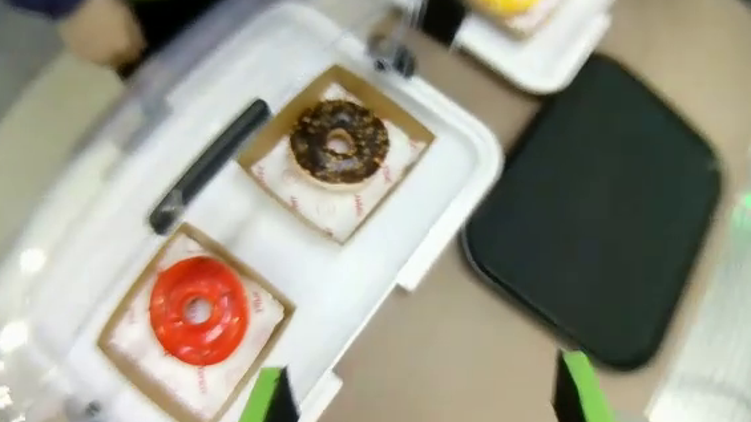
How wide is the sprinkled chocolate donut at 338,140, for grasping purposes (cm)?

Roughly 8.8 cm.

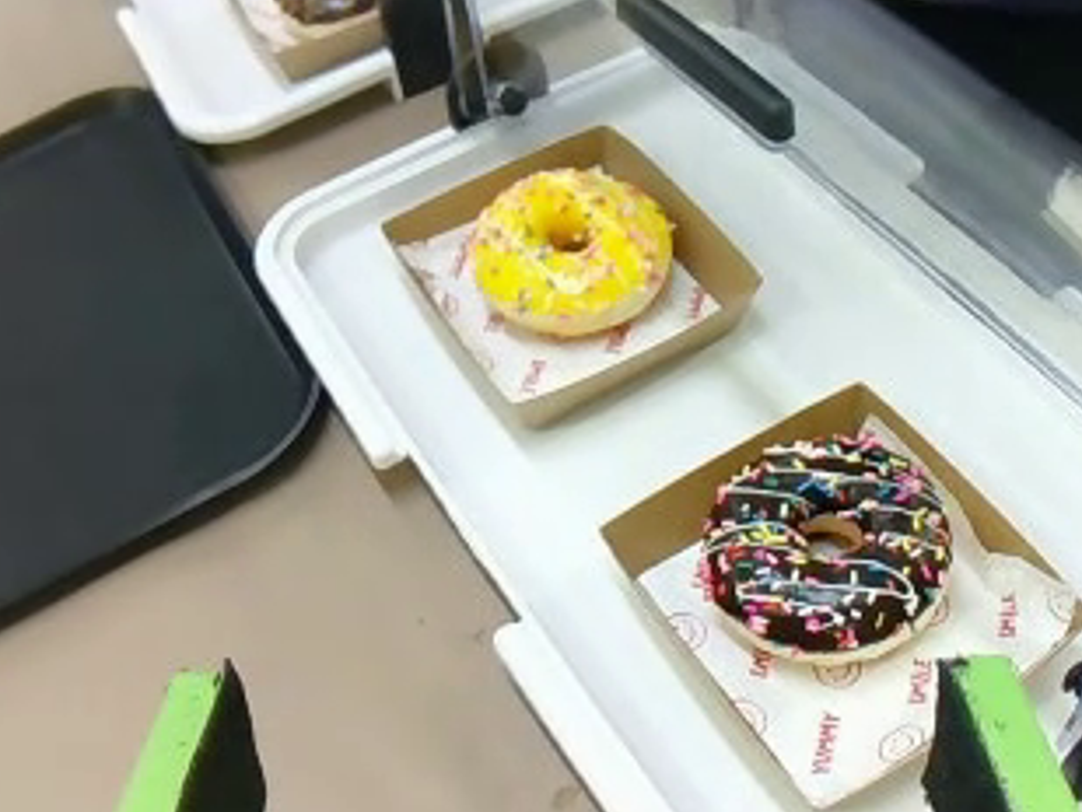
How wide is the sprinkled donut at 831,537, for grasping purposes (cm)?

Roughly 9.1 cm.

